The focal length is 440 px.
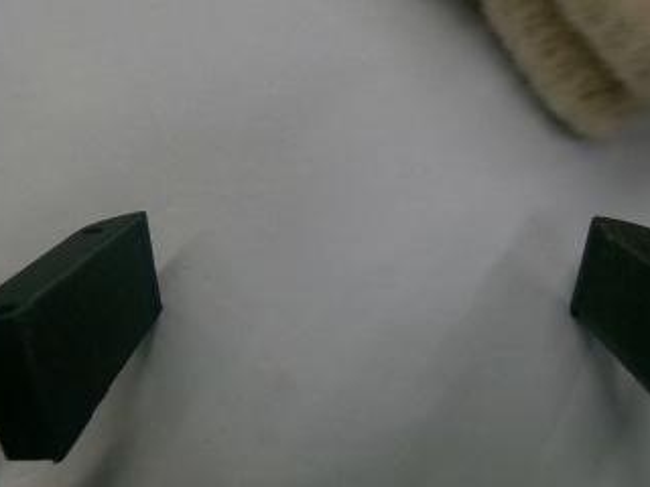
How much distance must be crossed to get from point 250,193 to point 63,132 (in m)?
0.053

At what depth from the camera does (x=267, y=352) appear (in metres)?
0.090

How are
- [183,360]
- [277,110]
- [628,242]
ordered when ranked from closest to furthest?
[628,242] < [183,360] < [277,110]

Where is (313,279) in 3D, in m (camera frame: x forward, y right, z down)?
(0.097, -0.002, 0.008)

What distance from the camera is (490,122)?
0.384 feet

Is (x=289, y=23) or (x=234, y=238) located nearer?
(x=234, y=238)

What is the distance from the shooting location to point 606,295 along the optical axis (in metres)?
0.075

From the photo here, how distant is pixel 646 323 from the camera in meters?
0.067

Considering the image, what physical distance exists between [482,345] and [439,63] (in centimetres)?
8.1

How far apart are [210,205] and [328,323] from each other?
0.040 meters

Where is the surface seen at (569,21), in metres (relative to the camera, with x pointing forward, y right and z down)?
(0.103, 0.058, -0.053)

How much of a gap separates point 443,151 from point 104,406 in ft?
0.315

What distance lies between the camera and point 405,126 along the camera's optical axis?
11.6 centimetres

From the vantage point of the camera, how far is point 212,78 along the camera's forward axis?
123 mm

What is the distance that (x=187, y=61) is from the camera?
125mm

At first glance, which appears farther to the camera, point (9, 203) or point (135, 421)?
point (9, 203)

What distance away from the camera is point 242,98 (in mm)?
120
